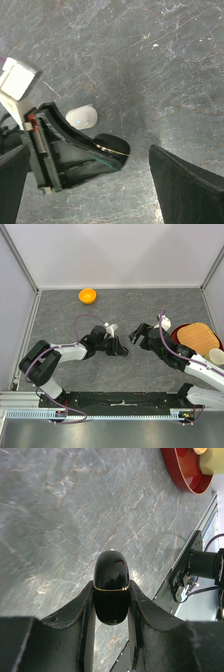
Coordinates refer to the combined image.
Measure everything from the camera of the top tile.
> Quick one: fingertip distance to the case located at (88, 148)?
10.7 centimeters
